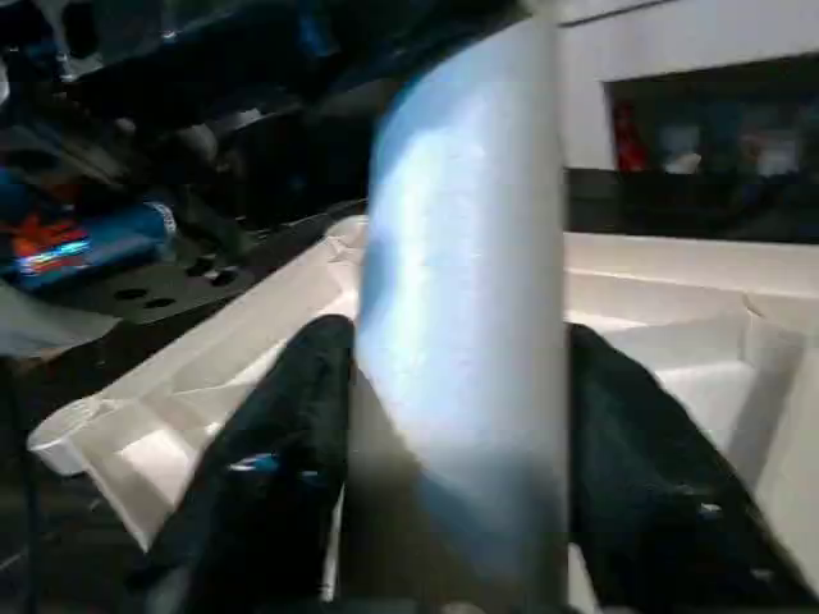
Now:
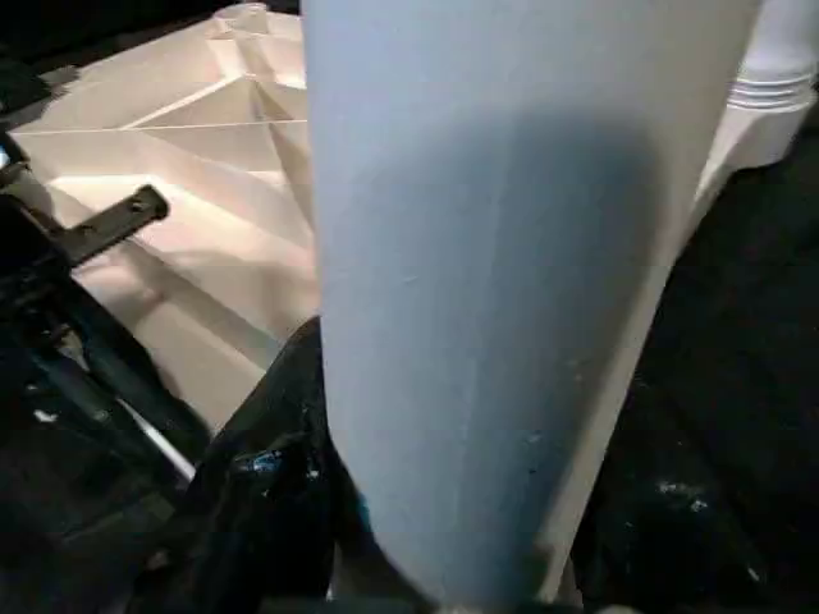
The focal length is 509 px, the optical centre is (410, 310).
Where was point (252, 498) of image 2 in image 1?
on the gripper
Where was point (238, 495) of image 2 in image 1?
on the gripper
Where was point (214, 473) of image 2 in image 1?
on the gripper
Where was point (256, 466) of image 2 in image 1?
on the gripper
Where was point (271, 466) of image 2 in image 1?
on the gripper
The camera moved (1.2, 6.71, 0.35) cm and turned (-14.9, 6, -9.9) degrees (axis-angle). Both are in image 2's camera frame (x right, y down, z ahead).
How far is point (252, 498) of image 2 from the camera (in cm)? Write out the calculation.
In image 1: it moves with the camera, so can't triangulate
Depth by eye: about 6.1 cm
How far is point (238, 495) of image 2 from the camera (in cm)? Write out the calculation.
In image 1: it moves with the camera, so can't triangulate
Depth by eye: about 6.1 cm
